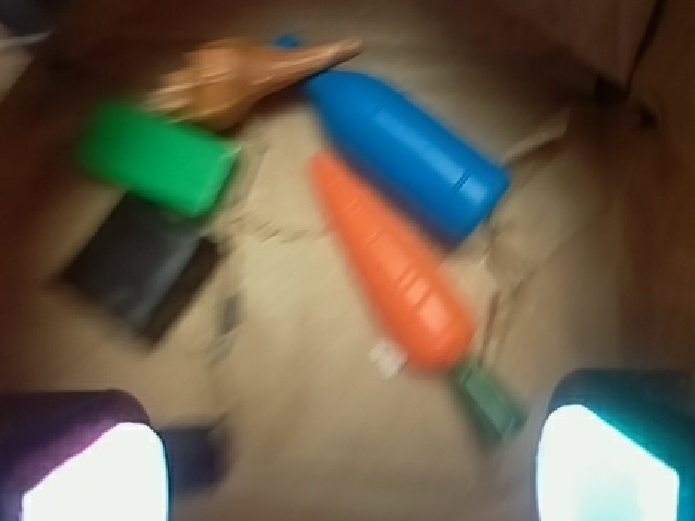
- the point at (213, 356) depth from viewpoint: 19 cm
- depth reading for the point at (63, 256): 19 cm
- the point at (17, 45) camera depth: 14 cm
